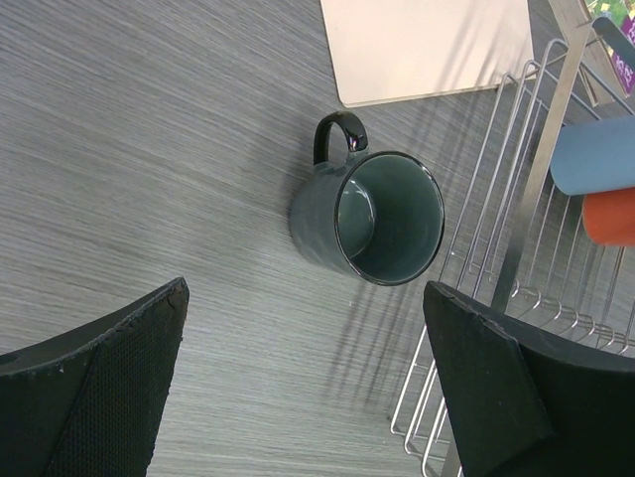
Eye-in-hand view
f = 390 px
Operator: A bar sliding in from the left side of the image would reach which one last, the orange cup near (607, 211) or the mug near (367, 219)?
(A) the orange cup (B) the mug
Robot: A
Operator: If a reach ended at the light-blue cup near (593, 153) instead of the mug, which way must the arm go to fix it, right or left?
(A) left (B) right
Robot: A
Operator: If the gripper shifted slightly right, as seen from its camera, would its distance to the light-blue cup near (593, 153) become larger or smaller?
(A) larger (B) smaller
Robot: B
